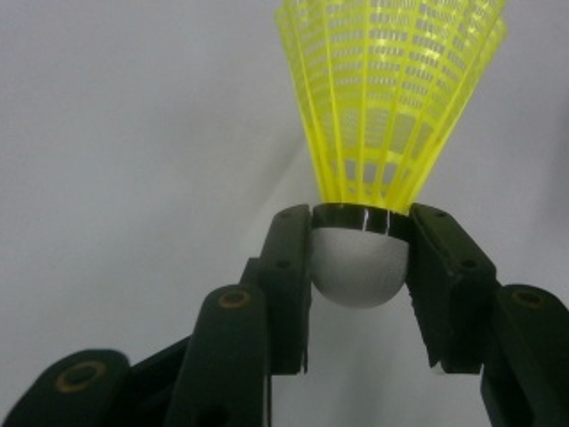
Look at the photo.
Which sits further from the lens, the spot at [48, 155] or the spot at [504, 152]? the spot at [504, 152]
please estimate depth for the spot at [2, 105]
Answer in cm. 15.3 cm
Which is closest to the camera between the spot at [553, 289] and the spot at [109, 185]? the spot at [109, 185]
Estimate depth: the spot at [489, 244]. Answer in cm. 17.5 cm
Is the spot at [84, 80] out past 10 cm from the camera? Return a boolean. true
